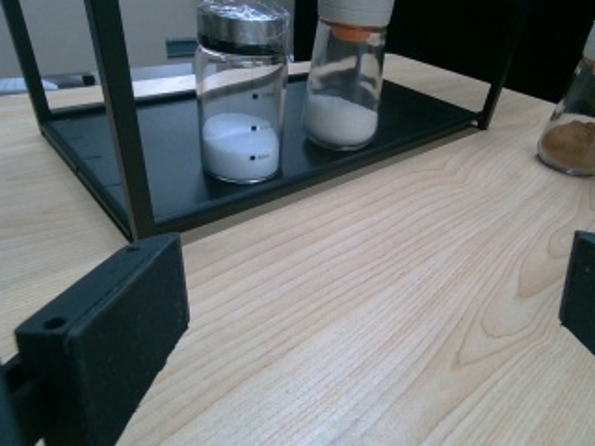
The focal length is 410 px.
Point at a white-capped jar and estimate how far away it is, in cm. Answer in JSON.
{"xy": [350, 75], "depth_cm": 37.4}
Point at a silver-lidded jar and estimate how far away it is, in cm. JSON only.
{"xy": [240, 91], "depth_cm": 30.0}
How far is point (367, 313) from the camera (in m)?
0.252
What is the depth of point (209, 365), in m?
0.209
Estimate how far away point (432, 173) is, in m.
0.431
